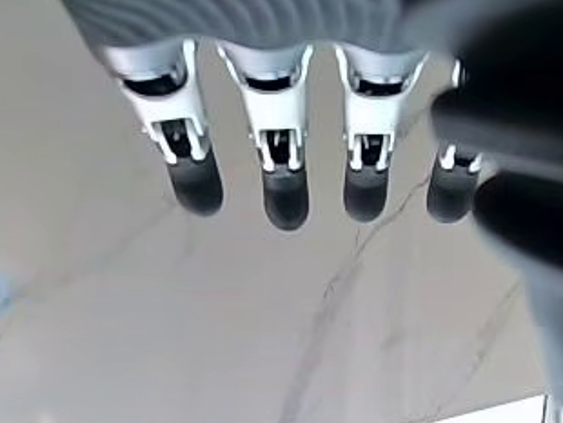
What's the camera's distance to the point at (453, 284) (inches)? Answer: 46.1 inches
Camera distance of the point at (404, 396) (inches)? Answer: 43.6 inches
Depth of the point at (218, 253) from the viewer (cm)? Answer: 88.2 centimetres
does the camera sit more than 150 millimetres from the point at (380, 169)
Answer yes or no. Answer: Yes
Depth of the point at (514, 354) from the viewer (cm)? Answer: 130.2 centimetres
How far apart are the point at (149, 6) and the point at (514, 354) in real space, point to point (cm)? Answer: 141.2 centimetres
